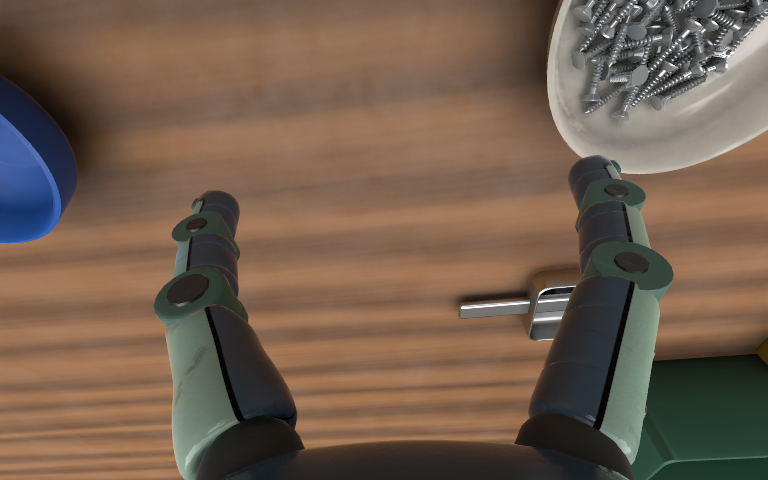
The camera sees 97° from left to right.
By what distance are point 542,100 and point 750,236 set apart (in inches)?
7.06

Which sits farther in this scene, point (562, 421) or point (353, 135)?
point (353, 135)

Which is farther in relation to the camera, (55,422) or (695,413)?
(55,422)

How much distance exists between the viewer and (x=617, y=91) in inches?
5.79

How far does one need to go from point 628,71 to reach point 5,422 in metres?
0.648

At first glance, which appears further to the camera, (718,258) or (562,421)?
(718,258)

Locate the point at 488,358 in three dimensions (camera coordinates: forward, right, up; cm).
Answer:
(30.5, 9.4, -10.7)

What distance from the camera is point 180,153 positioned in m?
0.179

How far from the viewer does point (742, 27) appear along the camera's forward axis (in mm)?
129

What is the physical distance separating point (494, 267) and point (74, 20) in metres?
0.250

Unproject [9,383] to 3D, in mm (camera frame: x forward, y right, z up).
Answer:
(329, -364, -139)

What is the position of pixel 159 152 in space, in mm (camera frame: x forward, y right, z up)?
(178, -118, 46)

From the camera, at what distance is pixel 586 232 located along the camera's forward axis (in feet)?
0.220

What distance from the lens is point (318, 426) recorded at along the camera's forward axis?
0.396 m

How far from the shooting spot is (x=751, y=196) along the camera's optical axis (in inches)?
7.77

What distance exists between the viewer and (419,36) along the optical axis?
145 mm

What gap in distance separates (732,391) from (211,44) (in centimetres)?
43.7

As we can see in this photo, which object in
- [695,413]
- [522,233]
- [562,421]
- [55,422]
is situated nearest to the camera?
[562,421]

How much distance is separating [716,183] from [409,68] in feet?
0.612

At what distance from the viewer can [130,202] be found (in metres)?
0.198

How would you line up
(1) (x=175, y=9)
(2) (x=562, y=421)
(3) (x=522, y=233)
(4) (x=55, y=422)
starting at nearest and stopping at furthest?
(2) (x=562, y=421) < (1) (x=175, y=9) < (3) (x=522, y=233) < (4) (x=55, y=422)

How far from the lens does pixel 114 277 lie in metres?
0.237
